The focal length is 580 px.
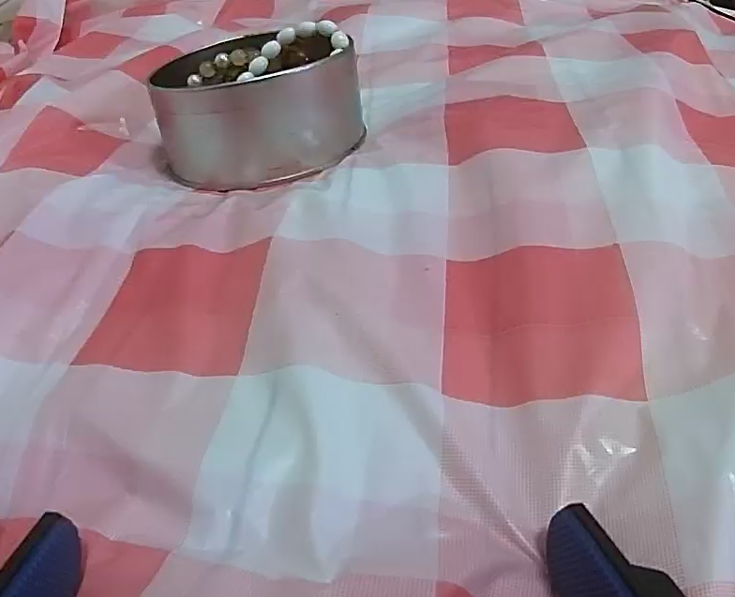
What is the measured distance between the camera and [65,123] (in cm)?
27.6

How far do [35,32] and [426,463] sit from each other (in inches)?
21.03

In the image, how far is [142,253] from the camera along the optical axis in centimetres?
19.8

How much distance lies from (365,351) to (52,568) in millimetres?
95

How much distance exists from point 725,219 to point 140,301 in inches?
8.07

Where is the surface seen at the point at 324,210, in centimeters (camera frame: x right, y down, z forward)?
(-1.5, -3.1, 20.4)

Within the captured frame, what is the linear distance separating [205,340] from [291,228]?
0.179 ft

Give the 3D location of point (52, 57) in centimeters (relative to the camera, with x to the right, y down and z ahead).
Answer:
(-26.2, -21.5, 41.2)

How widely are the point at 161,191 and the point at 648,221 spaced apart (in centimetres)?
19.2

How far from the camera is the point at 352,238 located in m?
0.19

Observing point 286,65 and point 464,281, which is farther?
point 286,65

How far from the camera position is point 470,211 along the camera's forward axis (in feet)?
0.64

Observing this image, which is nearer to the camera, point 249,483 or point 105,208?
point 249,483

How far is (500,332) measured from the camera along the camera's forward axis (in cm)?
15.6

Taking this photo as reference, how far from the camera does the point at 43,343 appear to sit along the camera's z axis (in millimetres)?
166

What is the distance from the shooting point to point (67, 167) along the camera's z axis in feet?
0.81

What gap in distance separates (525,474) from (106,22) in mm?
568

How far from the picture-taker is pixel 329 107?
0.790 feet

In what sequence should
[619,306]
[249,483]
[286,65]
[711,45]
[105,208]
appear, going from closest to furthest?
[249,483], [619,306], [105,208], [286,65], [711,45]

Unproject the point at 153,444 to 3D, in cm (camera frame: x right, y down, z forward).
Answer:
(-5.4, 3.6, 13.5)

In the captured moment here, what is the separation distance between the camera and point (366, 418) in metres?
0.14

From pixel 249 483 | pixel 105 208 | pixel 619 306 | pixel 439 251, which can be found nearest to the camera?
pixel 249 483

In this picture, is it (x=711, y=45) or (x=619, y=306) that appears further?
(x=711, y=45)
